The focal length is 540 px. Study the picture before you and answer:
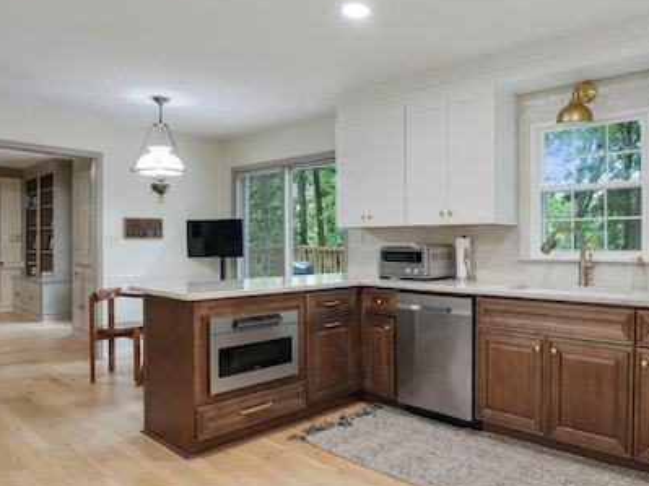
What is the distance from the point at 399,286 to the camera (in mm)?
3635

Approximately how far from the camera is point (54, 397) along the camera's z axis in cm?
440

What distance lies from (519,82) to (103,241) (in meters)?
4.41

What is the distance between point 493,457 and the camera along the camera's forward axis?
2840 mm

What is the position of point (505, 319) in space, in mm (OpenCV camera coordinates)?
(1064, 451, 3066)

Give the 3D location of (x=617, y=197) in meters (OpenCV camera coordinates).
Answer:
(1.90, -0.30, 3.30)

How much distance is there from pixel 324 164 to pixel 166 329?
112 inches

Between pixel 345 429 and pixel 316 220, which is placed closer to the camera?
pixel 345 429

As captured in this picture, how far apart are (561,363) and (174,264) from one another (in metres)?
4.71

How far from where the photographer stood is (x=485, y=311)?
3160 mm

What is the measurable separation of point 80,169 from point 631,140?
21.2ft

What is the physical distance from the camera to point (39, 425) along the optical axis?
3762 mm

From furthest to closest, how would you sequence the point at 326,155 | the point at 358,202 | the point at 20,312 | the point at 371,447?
the point at 20,312 > the point at 326,155 > the point at 358,202 > the point at 371,447

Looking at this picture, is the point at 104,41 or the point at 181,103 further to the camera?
the point at 181,103

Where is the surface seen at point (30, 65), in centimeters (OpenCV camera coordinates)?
(-205, -126, 417)

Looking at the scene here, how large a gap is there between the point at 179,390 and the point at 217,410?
9.3 inches

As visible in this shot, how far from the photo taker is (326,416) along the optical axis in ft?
12.0

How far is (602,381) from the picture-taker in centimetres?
265

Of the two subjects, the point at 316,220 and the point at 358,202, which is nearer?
the point at 358,202

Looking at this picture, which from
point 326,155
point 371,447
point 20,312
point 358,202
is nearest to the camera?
point 371,447

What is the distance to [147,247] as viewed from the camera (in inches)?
245

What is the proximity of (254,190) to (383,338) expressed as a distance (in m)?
3.32

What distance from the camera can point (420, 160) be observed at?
4.00 m
